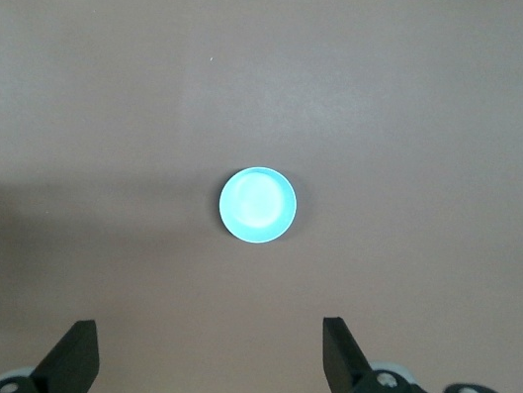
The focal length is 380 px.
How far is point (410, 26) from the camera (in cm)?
60.8
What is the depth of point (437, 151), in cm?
63.3
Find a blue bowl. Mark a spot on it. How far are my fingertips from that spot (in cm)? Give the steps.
Where the fingertips would meet: pixel (210, 325), depth ≈ 16.4 cm
Blue bowl: pixel (258, 205), depth ≈ 62.5 cm
Ahead = object depth - fingertip depth = 62.5 - 16.4 = 46.1 cm
Right of the fingertips ≈ 4.8 cm
Down from the fingertips ≈ -2.8 cm
Straight-line distance = sqrt(ahead^2 + right^2 + down^2) = sqrt(46.1^2 + 4.8^2 + (-2.8)^2) = 46.4 cm
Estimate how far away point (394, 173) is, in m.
0.64
